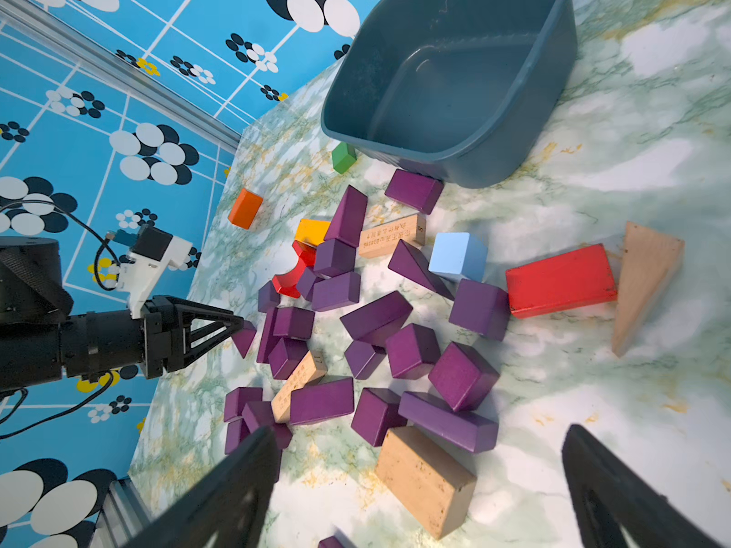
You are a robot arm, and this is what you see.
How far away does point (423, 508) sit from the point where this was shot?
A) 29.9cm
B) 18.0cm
B
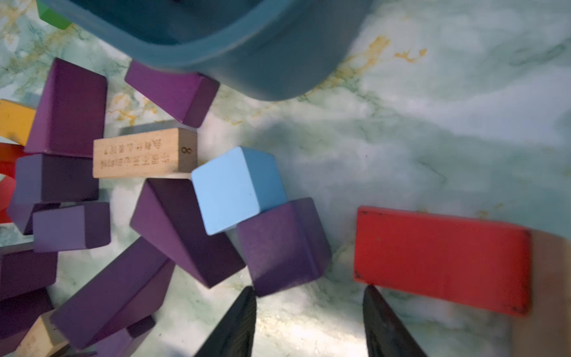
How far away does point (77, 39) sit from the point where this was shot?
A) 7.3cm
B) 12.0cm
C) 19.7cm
C
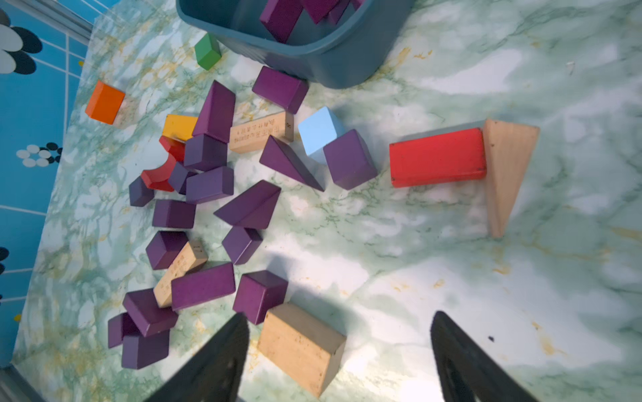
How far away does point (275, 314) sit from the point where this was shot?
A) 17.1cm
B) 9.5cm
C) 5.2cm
A
